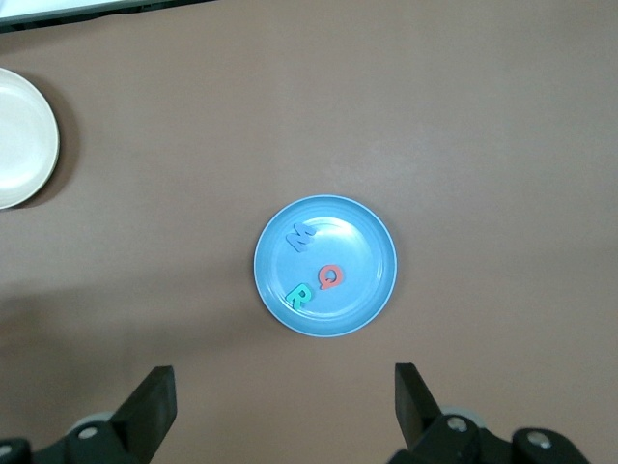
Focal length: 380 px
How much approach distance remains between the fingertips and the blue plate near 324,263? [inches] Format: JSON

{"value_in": 14.6}

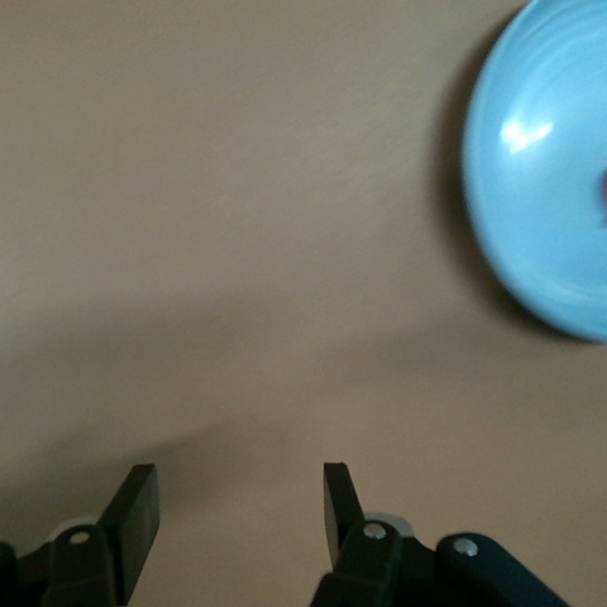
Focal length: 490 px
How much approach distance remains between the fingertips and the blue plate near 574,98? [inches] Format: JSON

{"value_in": 4.6}

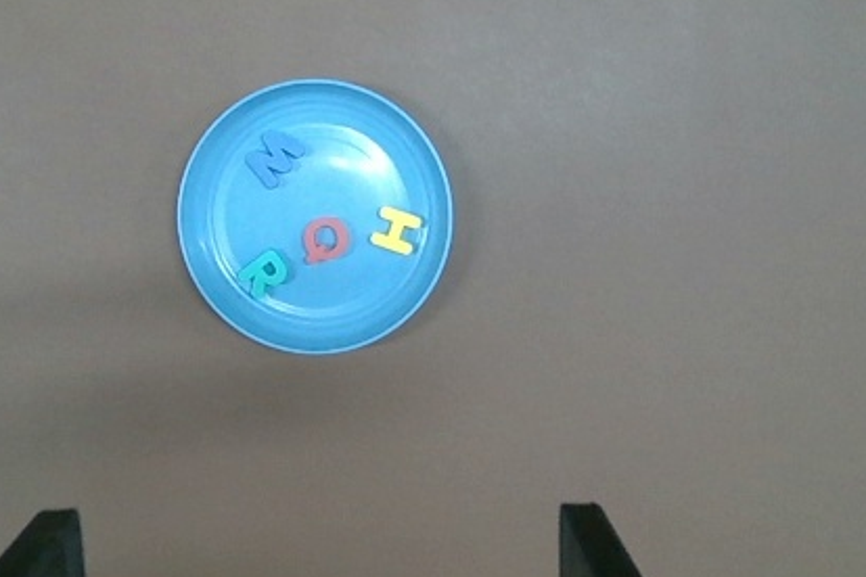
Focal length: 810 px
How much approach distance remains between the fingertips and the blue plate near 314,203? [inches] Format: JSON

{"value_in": 17.3}

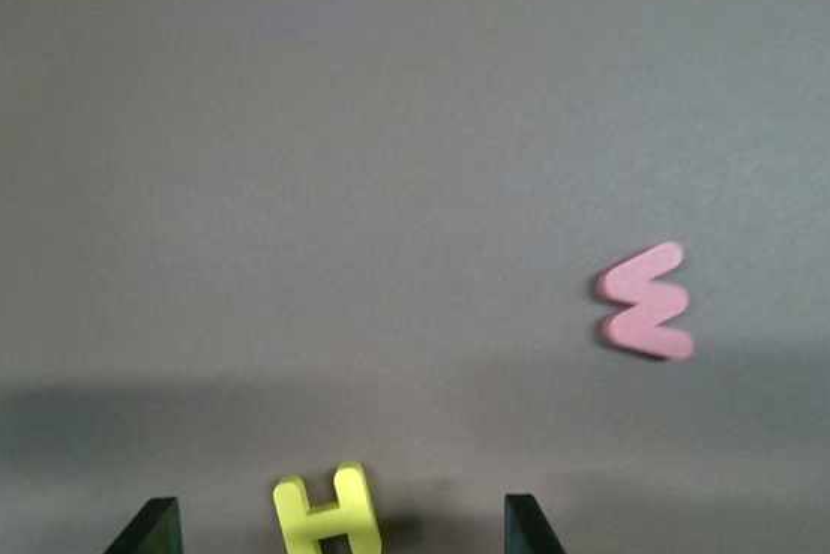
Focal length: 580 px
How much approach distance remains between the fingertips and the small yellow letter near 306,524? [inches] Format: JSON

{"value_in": 0.8}

